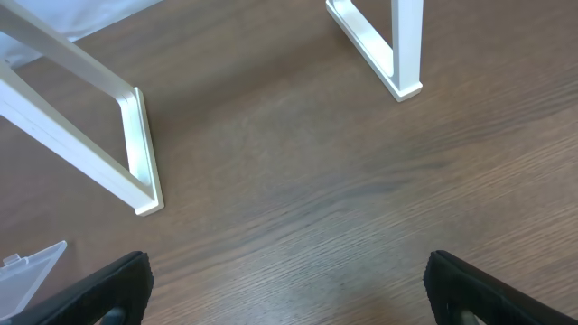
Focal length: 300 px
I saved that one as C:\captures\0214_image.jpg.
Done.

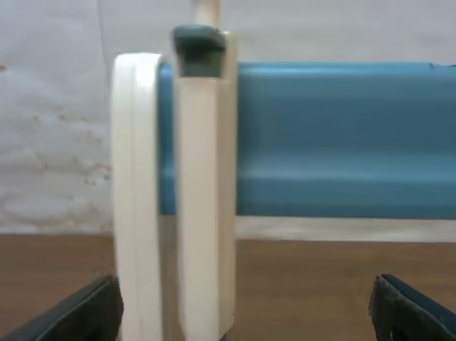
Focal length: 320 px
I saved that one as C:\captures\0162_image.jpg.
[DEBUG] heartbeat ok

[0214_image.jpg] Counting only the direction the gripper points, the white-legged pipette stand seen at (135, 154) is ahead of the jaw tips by 21 cm.
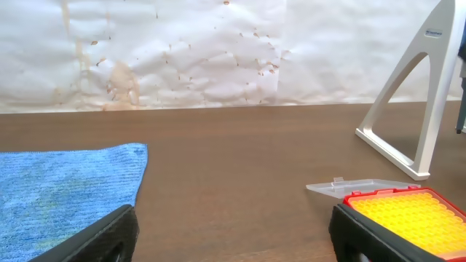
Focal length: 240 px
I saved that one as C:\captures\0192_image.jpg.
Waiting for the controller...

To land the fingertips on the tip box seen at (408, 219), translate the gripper 19 cm to the right, 12 cm down and 12 cm forward.
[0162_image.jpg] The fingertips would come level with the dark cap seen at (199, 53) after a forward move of 5 cm.
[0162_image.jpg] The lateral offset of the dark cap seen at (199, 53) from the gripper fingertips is 2 cm to the left.
